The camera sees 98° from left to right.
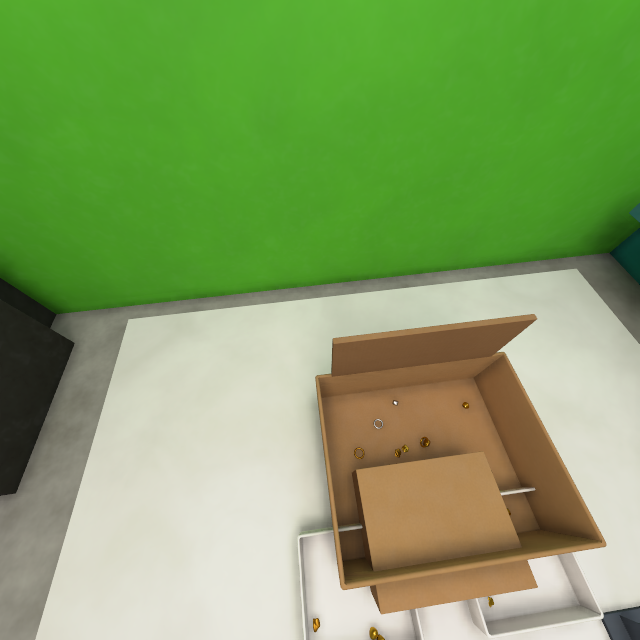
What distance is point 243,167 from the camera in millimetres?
823

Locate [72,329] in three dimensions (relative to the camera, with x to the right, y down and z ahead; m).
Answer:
(-1.115, 0.043, 1.232)

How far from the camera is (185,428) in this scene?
0.964 m

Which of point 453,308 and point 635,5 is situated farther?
point 453,308

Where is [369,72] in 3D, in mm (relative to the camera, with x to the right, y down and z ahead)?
(121, -606, 670)

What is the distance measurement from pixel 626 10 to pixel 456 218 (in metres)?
0.578

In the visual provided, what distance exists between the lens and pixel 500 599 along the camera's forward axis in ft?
2.345

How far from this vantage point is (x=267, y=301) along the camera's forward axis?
4.239ft

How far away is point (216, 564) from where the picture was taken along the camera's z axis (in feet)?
2.525

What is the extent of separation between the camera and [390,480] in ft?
2.383

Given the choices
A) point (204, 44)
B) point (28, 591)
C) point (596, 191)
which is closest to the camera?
point (204, 44)

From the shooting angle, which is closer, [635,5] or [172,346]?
[635,5]

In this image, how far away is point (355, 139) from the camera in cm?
79.6

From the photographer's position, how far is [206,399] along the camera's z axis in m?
1.017

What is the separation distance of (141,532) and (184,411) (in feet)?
1.153

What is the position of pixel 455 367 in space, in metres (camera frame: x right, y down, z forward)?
(0.445, 0.156, 0.898)

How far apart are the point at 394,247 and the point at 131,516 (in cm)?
132.6

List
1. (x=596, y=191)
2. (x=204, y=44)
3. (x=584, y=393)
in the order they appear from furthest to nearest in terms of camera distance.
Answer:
(x=596, y=191) → (x=584, y=393) → (x=204, y=44)

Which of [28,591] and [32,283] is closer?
[28,591]

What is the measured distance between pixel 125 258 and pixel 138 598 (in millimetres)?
1069

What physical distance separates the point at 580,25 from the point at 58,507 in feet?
6.434

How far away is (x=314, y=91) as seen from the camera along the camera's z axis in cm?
68.8

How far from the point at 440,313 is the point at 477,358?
37.6cm
